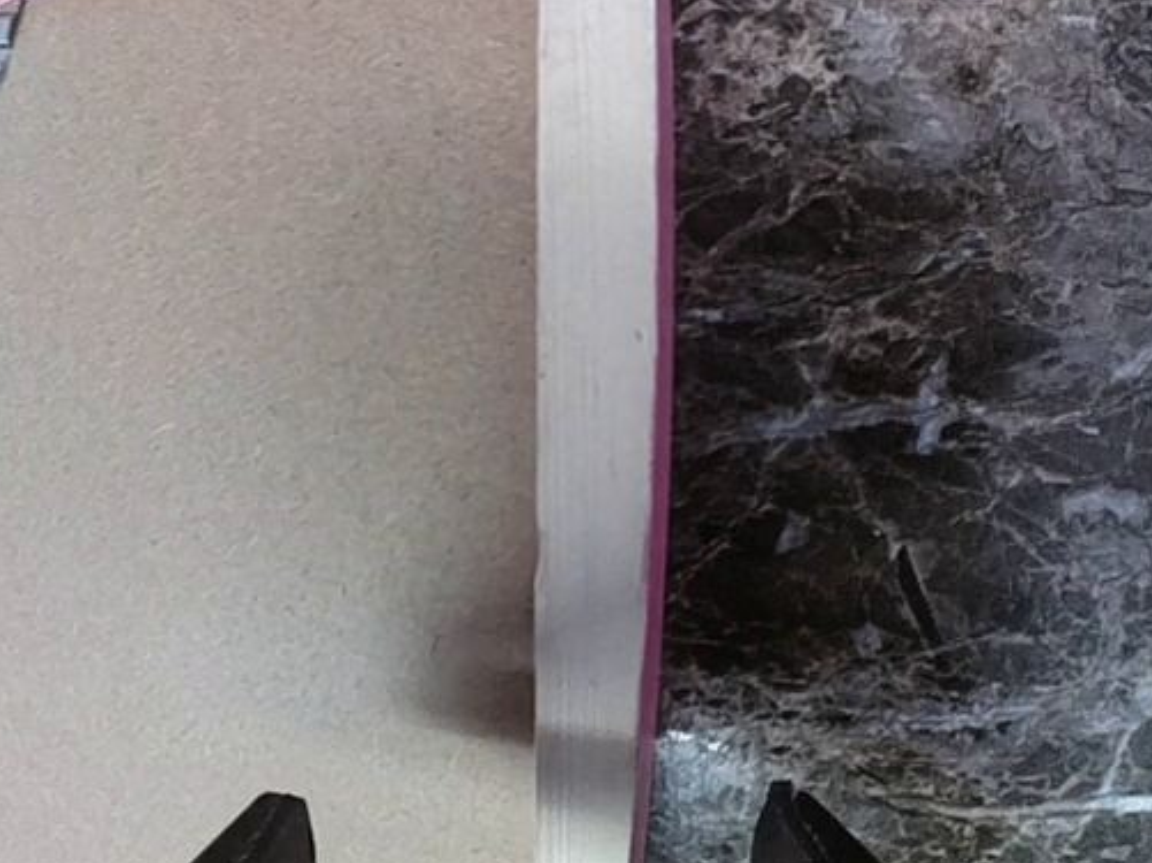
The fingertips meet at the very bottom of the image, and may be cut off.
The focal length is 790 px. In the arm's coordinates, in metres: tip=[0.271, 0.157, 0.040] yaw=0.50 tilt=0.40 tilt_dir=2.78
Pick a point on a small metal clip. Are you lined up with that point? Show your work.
Small metal clip: pixel (3, 26)
Going straight down, the gripper lands at: (573, 753)
Gap right in the image ≈ -0.124 m
Gap up in the image ≈ 0.136 m
Image right, in the arm's axes = (cos(yaw), sin(yaw)) = (cos(0.50), sin(0.50)) = (0.878, 0.479)
Image up, in the arm's axes = (-sin(yaw), cos(yaw)) = (-0.479, 0.878)
Move = gap right × image right + gap up × image up = -0.124 × (0.878, 0.479) + 0.136 × (-0.479, 0.878) = (-0.174, 0.060) m
New position = tip + move = (0.271, 0.157) + (-0.174, 0.060) = (0.097, 0.217) m
Distance to move = √((-0.174)² + 0.060²) = 0.184 m
Lined up (within 0.02 m)? 0.184 ≥ 0.02, so no
